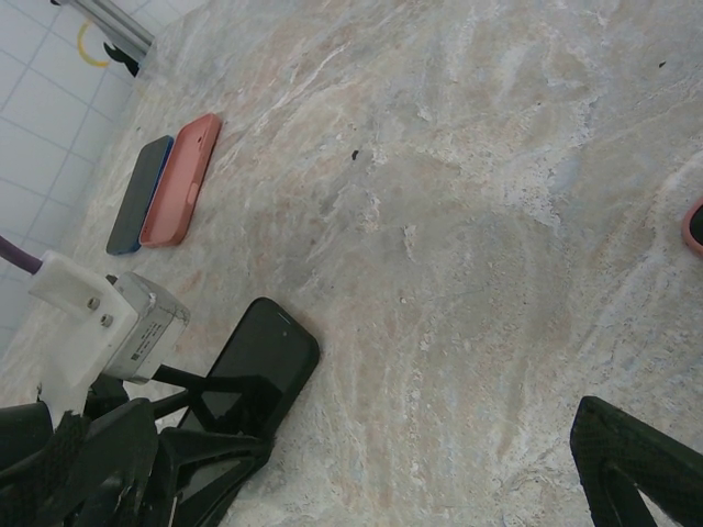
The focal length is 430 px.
### Is the point at x=618, y=505 farther from the camera than the point at x=235, y=49, or is it the other way around? Answer in a sentence.
The point at x=235, y=49 is more distant.

### What's the range from the camera to the point at x=501, y=344? Answer in a sentence.
It's roughly 20.4 cm from the lens.

### How far from the camera would you say the point at x=220, y=111 is? Tell me briefly.
Around 47.4 cm.

### which of the point at x=331, y=489 and the point at x=560, y=488 does the camera see from farther away
Answer in a sentence.
The point at x=331, y=489 is further.

### Estimate the distance that separates the point at x=501, y=344 and the point at x=560, y=488. Tell me briefly.
Roughly 6.3 cm.

